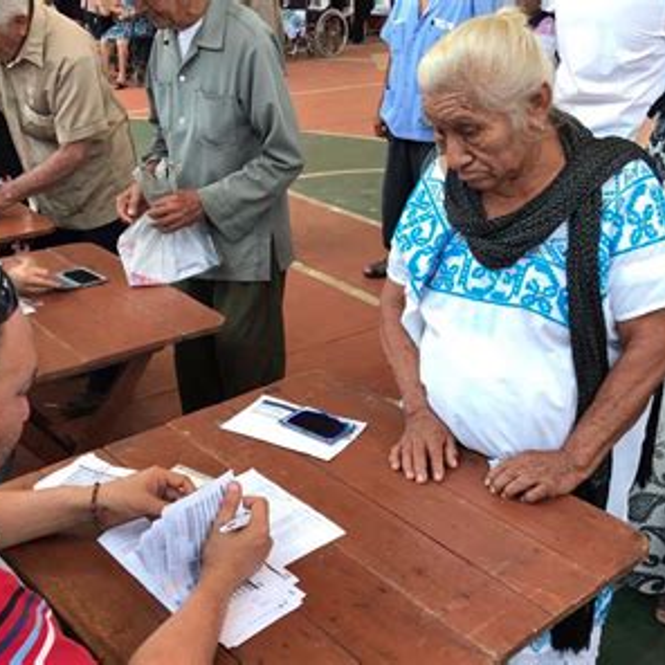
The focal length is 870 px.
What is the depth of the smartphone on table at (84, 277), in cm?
284.0
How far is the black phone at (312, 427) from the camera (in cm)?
191.1
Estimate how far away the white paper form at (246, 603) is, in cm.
144.1
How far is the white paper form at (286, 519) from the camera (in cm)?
159.9
